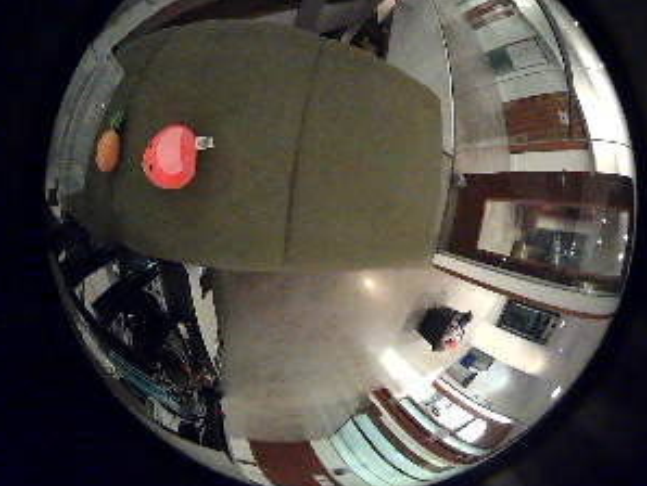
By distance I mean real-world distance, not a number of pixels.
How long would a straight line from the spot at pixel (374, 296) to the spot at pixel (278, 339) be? Approx. 729mm
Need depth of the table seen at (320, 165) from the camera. Approx. 375mm
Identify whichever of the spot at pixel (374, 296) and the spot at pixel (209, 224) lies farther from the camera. The spot at pixel (374, 296)
